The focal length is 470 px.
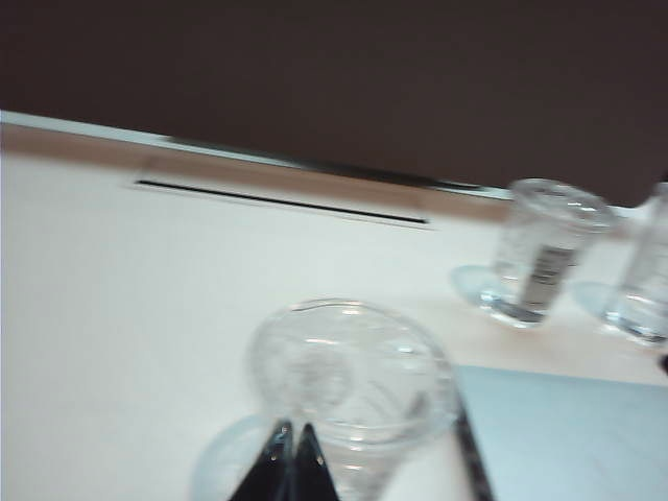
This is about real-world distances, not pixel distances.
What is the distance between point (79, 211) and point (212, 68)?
10.15 inches

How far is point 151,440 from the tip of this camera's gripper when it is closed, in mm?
224

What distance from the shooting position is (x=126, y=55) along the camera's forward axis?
60.5 centimetres

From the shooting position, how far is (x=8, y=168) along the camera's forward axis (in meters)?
0.539

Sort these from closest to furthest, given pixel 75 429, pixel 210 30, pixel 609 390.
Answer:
pixel 75 429, pixel 609 390, pixel 210 30

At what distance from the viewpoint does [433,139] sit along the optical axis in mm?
697

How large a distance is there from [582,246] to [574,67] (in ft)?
1.180

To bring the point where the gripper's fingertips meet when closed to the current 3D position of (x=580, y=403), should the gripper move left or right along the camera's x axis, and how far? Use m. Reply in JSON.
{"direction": "right", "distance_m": 0.186}

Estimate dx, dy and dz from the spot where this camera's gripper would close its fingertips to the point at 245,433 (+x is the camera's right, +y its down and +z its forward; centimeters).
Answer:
(-5.1, 7.6, 20.2)

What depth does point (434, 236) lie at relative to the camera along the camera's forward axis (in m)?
0.613

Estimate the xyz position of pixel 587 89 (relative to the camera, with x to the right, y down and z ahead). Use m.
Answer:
(0.346, -0.230, 0.674)

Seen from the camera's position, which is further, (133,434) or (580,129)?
(580,129)

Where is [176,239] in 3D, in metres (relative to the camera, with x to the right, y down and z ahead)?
(-0.168, -0.012, 0.481)

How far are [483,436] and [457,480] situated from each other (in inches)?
1.25

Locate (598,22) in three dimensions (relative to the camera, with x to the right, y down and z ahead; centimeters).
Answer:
(33.6, -30.2, 62.4)

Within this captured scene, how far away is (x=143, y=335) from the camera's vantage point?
35.3 cm

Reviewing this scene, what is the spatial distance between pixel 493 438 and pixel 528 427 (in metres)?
0.032

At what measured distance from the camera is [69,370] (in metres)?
0.313

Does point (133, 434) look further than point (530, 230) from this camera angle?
No

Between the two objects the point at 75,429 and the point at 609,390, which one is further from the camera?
the point at 609,390

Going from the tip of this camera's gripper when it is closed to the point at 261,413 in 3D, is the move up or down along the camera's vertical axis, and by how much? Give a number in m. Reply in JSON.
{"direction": "down", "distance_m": 0.069}

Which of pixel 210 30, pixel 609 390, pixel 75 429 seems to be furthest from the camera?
pixel 210 30

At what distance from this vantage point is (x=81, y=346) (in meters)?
0.333

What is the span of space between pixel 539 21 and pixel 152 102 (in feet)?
1.703

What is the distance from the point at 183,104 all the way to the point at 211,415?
0.474 m

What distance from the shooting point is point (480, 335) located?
1.446ft

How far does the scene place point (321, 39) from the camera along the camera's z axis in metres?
0.610
